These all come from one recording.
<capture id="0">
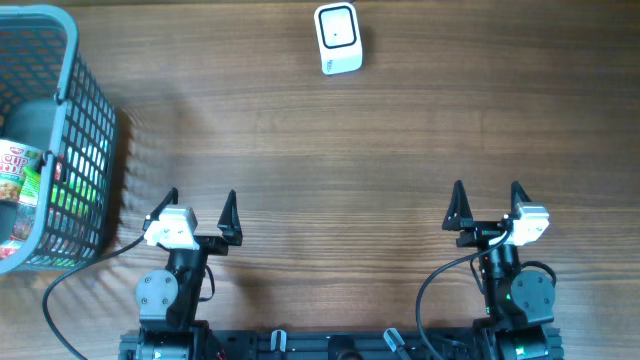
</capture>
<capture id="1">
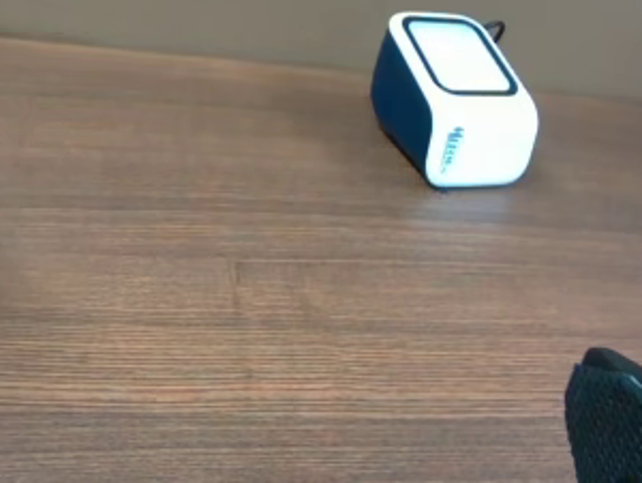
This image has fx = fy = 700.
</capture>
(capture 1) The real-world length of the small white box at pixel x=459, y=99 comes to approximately 14.4cm.
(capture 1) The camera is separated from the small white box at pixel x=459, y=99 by 47.6cm.
